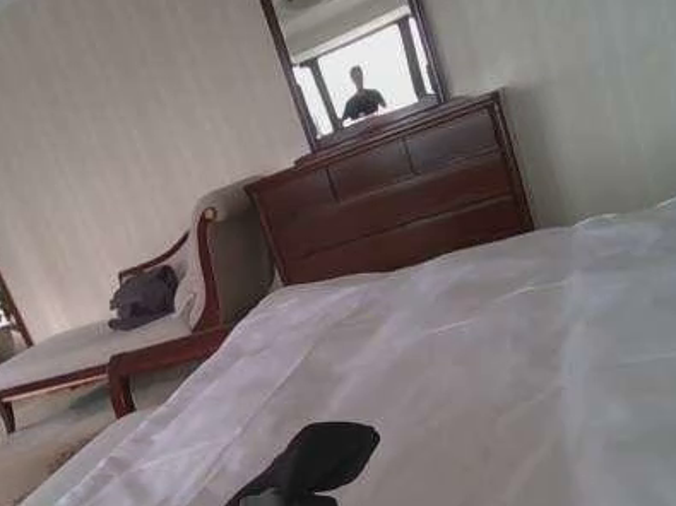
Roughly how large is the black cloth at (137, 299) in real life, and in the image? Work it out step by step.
Real span ≈ 35.7 cm
Opposite edges: (115, 309), (177, 284)
Span in the image = sqrt((177 - 115)^2 + (309 - 284)^2) = 67 px
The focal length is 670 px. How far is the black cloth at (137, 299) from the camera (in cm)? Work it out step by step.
Depth = focal length * real span / span in the image = 670 * 35.7 / 67 = 357.0 cm
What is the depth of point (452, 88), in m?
3.102
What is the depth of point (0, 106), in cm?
402.4
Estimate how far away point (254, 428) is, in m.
0.862
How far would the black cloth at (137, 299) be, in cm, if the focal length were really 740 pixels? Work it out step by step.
Depth = focal length * real span / span in the image = 740 * 35.7 / 67 = 394.3 cm
